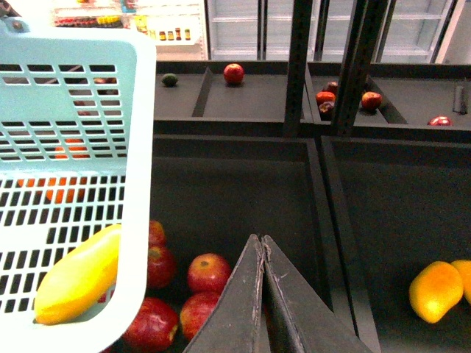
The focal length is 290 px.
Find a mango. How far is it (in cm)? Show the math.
Location: (77, 276)
Edge pixels: (64, 256), (99, 298)
Apparent size = sqrt((99 - 64)^2 + (298 - 256)^2) = 55 px
True size: about 5.6 cm
Depth = focal length * true size / apparent size = 290 * 5.6 / 55 = 29.5 cm
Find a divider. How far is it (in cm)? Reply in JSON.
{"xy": [335, 243], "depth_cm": 57.4}
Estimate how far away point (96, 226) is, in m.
0.393
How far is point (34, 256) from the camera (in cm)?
36.9
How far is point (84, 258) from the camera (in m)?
0.296
